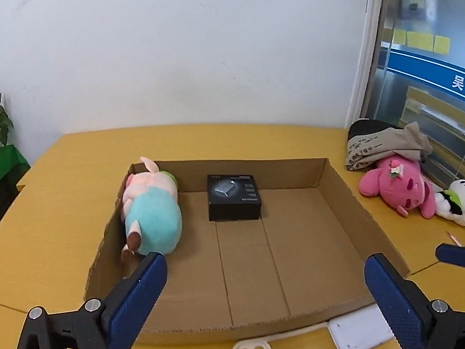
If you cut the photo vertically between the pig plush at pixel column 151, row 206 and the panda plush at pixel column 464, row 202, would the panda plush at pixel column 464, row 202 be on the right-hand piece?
Yes.

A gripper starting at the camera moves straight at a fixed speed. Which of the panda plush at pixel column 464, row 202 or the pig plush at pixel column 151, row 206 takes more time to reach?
The panda plush.

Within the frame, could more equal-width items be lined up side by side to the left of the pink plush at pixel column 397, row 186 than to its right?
Yes.

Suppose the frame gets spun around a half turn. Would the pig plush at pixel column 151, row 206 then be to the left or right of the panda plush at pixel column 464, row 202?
Right.

